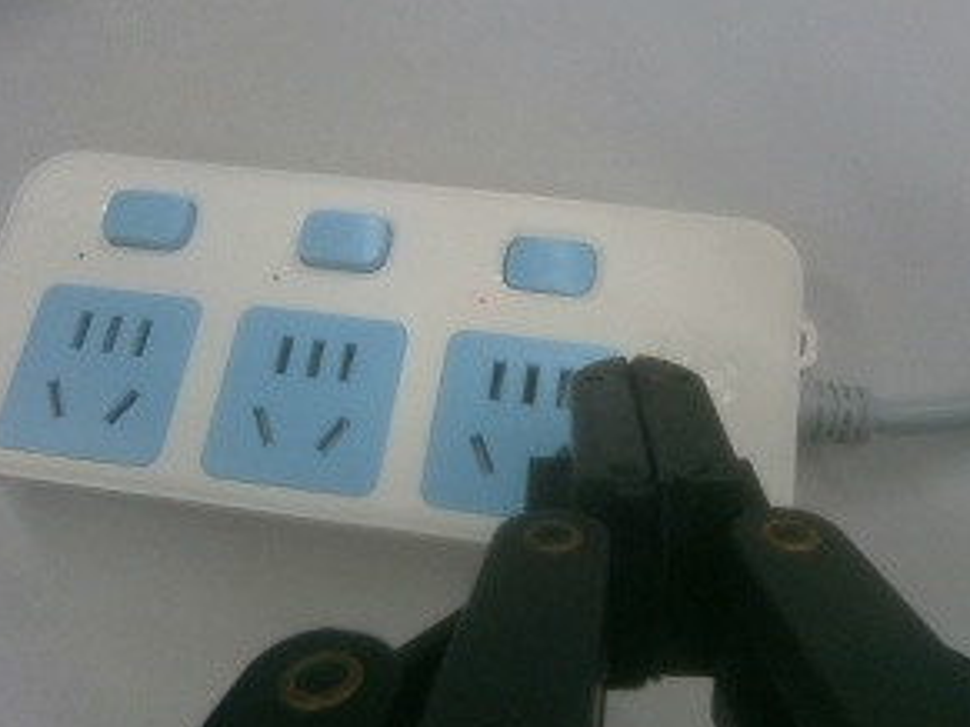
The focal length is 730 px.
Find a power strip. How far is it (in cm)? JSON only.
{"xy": [278, 341], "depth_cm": 14.1}
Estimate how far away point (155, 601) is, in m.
0.16
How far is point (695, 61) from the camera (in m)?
0.19
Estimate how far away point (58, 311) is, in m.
0.14
